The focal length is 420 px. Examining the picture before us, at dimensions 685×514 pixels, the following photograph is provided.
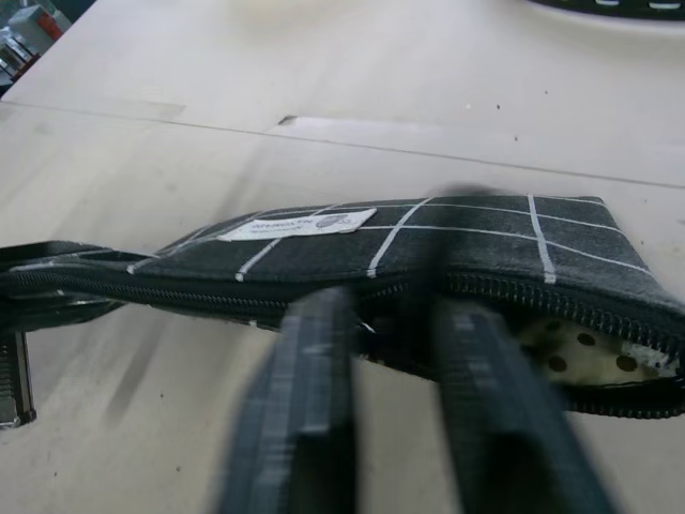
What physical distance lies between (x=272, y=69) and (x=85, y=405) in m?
0.262

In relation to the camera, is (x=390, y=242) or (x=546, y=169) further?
(x=546, y=169)

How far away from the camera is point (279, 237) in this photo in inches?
5.15

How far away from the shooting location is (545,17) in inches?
9.67

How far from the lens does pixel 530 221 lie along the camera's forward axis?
0.123 metres

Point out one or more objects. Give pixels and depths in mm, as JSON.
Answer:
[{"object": "small white label", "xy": [295, 224], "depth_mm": 140}]

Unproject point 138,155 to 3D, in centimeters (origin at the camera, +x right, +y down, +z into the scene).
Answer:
(-15.6, -8.0, 33.0)

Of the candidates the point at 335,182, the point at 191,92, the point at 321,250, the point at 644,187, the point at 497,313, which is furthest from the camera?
the point at 191,92

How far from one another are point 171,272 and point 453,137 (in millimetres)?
171

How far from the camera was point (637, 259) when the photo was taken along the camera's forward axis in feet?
0.333

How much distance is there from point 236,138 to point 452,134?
0.151 m

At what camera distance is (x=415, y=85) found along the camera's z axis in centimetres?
25.8

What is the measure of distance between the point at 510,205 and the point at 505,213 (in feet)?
0.038

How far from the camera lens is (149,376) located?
214 mm

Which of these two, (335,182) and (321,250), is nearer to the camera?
(321,250)

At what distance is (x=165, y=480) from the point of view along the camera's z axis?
184 mm

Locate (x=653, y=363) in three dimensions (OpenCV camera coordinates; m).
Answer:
(0.065, 0.022, 0.086)

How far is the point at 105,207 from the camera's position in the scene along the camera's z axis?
12.14 inches
